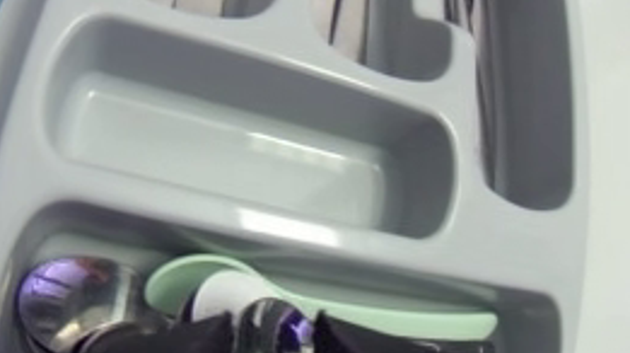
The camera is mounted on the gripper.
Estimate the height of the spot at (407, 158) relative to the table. Around 1.0 inches
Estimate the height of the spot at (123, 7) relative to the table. Around 1.8 inches
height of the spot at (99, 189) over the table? Around 1.6 inches
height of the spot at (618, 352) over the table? Around 0.0 inches
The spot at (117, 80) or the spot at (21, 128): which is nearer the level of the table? The spot at (117, 80)
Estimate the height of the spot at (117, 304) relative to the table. Around 1.0 inches
